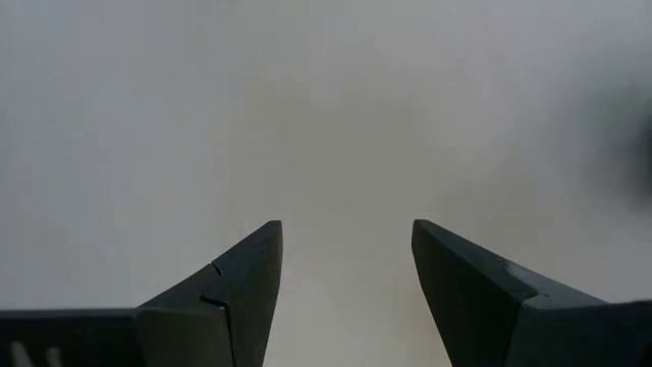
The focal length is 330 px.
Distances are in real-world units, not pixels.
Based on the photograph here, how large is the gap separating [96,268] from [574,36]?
0.32 metres

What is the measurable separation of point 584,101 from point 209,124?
229 mm

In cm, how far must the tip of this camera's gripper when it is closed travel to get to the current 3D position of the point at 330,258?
9.8

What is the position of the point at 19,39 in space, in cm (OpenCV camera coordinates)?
(-17.4, -8.2, 18.9)

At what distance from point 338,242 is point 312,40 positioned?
0.12 m

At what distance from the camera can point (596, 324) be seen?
4.3cm

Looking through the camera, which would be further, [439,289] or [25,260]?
[25,260]

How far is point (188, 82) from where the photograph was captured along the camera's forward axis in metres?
0.19

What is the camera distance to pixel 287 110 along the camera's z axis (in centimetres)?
19.7

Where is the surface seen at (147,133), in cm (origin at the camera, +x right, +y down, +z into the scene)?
(-10.4, -2.9, 19.5)

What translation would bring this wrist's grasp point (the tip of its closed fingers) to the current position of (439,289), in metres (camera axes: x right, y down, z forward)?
(0.020, 0.010, -0.022)

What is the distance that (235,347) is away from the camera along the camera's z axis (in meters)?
0.07

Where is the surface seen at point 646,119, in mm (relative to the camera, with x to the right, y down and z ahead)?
(201, -38, 204)

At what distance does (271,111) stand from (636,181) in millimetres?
231

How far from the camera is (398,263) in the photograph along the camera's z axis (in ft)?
0.67

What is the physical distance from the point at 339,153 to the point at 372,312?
100mm

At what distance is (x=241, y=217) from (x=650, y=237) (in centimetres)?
25.7

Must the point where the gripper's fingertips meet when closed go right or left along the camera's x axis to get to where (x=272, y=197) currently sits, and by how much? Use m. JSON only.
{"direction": "left", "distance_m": 0.041}

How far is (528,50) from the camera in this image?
0.656 ft

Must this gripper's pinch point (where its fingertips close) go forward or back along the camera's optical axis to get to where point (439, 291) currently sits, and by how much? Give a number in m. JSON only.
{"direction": "back", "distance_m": 0.022}

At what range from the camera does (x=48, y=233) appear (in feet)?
0.64

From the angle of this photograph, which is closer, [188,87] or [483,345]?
[483,345]

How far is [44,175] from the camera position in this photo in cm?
19.4

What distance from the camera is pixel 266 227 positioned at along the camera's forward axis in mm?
101

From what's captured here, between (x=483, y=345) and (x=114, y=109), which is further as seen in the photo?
(x=114, y=109)
